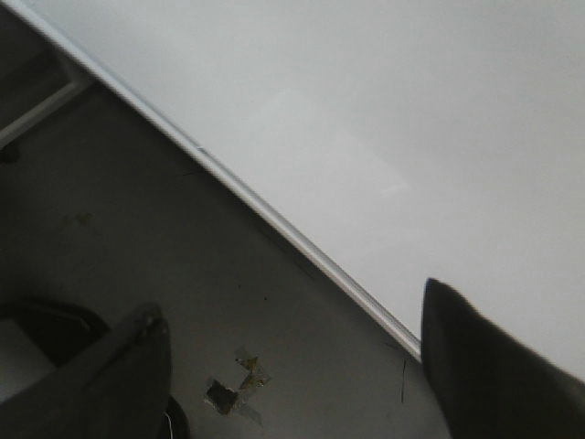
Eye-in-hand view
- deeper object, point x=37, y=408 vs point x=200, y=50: point x=200, y=50
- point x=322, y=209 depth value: 39.8 centimeters
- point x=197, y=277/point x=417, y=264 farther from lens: point x=197, y=277
